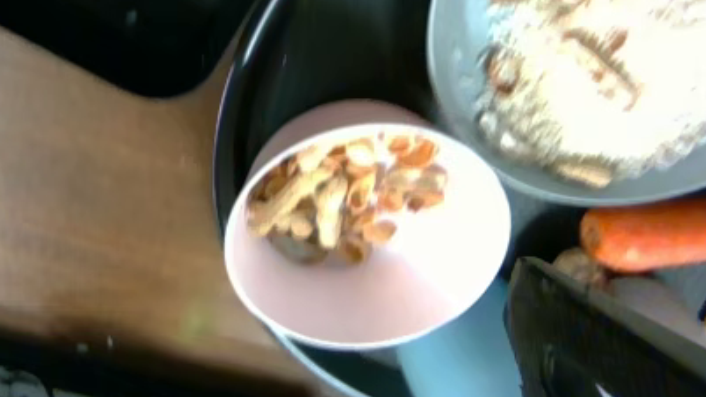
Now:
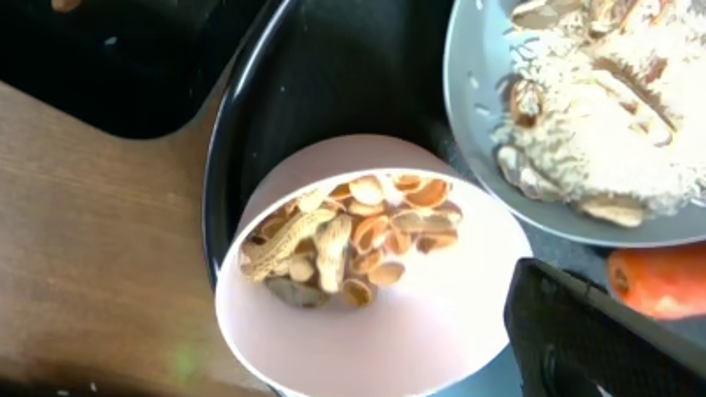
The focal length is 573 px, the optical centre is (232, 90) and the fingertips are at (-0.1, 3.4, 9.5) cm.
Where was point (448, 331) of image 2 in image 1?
[438, 283]
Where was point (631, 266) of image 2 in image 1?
[602, 223]
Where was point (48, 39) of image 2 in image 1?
[75, 14]
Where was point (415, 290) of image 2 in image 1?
[406, 248]
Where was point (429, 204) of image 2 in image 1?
[418, 165]
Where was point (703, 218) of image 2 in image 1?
[666, 178]
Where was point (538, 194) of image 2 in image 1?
[517, 157]
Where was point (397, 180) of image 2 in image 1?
[389, 142]
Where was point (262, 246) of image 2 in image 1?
[266, 204]
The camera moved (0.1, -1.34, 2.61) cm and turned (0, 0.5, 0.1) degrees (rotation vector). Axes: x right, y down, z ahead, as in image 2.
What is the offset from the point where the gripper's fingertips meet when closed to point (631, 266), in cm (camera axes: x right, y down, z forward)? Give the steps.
In image 1: (602, 223)
Lens distortion: small
Without the rotation = (602, 223) rotated by (0, -0.5, -0.1) degrees = (595, 222)
Parallax in y = 222 - 266 = -44 px
Pixels from centre = 222 - 90 = 132 px
Depth = (focal length * move down - pixels from centre * move ahead) / parallax = (573 * (-1.34) - 132 * 2.61) / (-44) = (-767.82 - 344.52) / (-44) = -1112.34 / (-44) = 25.3 cm
Right of the camera: about 17.9 cm
Down from the camera: about 7.9 cm
From the fingertips = (right, down, depth) - fingertips = (17.9, 7.9, 25.3) - (-0.1, 3.4, 9.5) = (18.0, 4.5, 15.8) cm
If I closed now, would that point be between the fingertips? no
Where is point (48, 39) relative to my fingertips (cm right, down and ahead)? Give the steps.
In image 1: (75, 14)
Lens distortion: small
Without the rotation = (75, 14) rotated by (0, -0.5, -0.1) degrees = (69, 14)
Parallax in y = 14 - 39 = -25 px
Pixels from centre = 14 - 90 = -76 px
Depth = (focal length * move down - pixels from centre * move ahead) / parallax = (573 * (-1.34) - (-76) * 2.61) / (-25) = (-767.82 - (-198.36)) / (-25) = -569.46 / (-25) = 22.8 cm
Right of the camera = (x - centre x) * depth / focal length = (48 - 232) * 22.8 / 573 = -7.3 cm
Down from the camera = (y - centre y) * depth / focal length = (39 - 90) * 22.8 / 573 = -2.0 cm
From the fingertips = (right, down, depth) - fingertips = (-7.3, -2.0, 22.8) - (-0.1, 3.4, 9.5) = (-7.2, -5.4, 13.3) cm
If I closed now, would that point be between the fingertips? no
